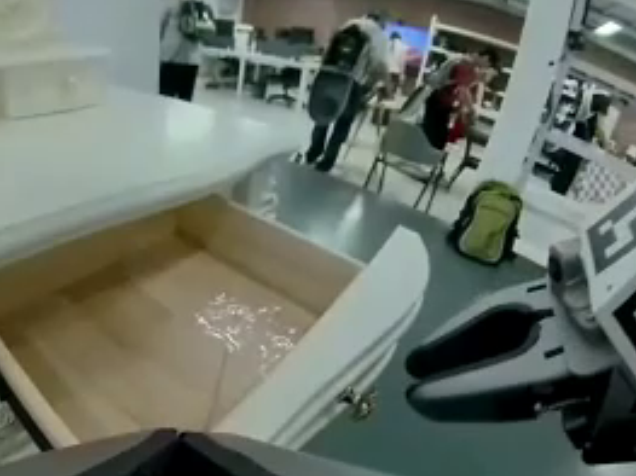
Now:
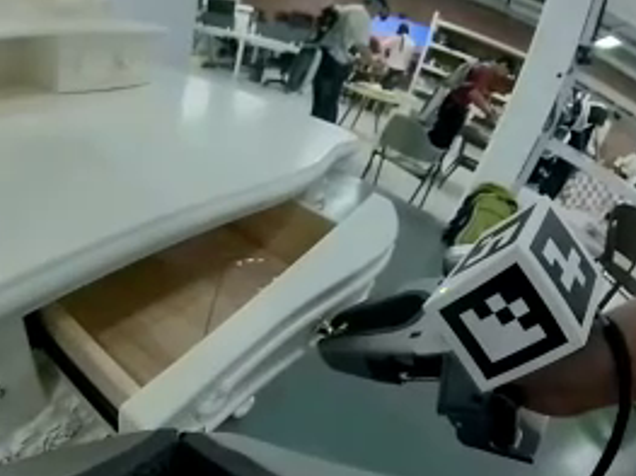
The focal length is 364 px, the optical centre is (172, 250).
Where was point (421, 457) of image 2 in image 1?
[423, 467]
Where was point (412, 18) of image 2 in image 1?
[410, 23]
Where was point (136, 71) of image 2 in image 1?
[83, 93]
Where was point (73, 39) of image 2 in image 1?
[21, 69]
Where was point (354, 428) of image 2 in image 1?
[350, 438]
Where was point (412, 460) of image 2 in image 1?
[412, 469]
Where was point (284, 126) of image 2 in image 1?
[219, 131]
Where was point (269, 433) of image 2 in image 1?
hidden
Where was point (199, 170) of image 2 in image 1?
[105, 174]
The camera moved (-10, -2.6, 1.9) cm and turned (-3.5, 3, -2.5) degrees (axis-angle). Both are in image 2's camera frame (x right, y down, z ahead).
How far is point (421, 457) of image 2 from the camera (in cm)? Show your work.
In image 1: (423, 467)
Lens distortion: too large to triangulate
Estimated depth: about 83.9 cm
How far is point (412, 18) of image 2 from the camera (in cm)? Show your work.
In image 1: (410, 23)
Lens distortion: too large to triangulate
Estimated depth: about 449.0 cm
